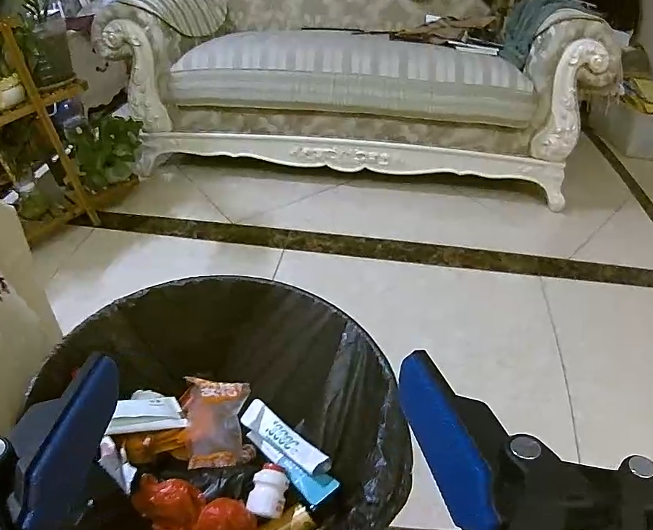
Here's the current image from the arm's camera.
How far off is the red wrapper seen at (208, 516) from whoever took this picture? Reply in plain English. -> From the viewpoint of this photo, the red wrapper seen at (208, 516) is 24.5 cm away.
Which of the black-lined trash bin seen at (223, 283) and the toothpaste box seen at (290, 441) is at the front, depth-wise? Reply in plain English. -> Weighing the black-lined trash bin seen at (223, 283) against the toothpaste box seen at (290, 441) for camera distance, the nearer is the toothpaste box.
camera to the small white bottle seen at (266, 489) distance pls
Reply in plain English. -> In camera coordinates, the small white bottle seen at (266, 489) has a depth of 27.9 cm.
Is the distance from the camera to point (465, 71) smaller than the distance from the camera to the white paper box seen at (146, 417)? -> no
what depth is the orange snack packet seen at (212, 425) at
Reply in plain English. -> Looking through the camera, the orange snack packet seen at (212, 425) is about 32.3 cm away.
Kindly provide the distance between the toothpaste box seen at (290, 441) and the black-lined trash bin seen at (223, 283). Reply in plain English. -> The distance of the toothpaste box seen at (290, 441) from the black-lined trash bin seen at (223, 283) is about 14.7 cm.
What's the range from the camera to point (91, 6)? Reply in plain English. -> Point (91, 6) has a depth from the camera of 224.7 cm.
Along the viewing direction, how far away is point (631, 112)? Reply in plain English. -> Point (631, 112) has a depth from the camera of 183.1 cm.
